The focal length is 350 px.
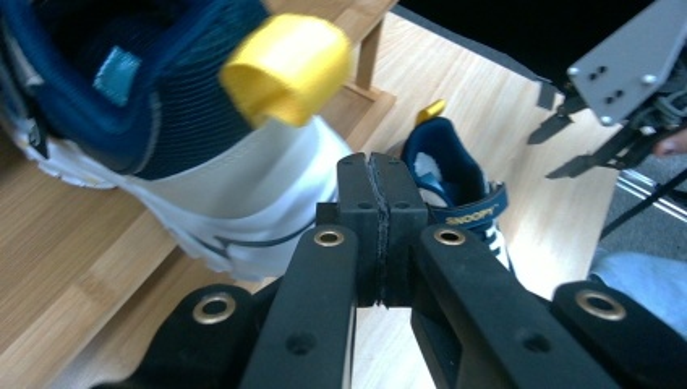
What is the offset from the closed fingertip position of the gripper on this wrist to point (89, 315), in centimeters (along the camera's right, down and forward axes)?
(-11.5, 5.7, 4.3)

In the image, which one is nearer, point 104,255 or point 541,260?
point 104,255

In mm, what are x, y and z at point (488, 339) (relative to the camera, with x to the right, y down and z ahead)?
(21, 21, 51)

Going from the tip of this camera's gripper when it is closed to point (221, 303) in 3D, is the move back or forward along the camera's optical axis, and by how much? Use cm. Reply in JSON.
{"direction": "back", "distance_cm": 4.5}

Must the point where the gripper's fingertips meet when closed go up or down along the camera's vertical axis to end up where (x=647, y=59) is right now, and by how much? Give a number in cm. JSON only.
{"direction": "up", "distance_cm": 8.4}

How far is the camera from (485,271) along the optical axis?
6.6cm

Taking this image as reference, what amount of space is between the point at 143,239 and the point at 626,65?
31.6cm

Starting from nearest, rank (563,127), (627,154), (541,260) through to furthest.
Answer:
(627,154)
(563,127)
(541,260)

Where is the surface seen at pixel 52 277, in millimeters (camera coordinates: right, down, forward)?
(-132, 38, 158)

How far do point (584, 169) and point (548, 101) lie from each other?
7.30 inches

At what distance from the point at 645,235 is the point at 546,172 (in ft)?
3.211

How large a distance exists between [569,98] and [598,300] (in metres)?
0.328

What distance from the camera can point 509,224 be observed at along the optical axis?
0.391 metres

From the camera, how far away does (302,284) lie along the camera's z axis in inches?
2.56

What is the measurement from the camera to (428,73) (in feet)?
1.586

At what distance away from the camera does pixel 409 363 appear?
32.2 centimetres

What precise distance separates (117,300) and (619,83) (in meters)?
0.328

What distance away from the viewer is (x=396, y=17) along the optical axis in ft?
1.738

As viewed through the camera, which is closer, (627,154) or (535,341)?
(535,341)

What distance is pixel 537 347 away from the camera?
5.1cm

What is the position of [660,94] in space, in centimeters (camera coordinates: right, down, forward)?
(22.1, -7.0, 24.4)

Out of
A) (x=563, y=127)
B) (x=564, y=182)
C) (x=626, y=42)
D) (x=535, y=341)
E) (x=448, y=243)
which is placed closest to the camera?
(x=535, y=341)

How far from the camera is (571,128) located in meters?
0.457

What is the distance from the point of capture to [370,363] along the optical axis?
0.319 m

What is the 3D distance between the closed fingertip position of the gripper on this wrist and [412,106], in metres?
0.375

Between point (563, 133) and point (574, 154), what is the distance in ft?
0.106

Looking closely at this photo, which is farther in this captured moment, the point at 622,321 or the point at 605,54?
the point at 605,54
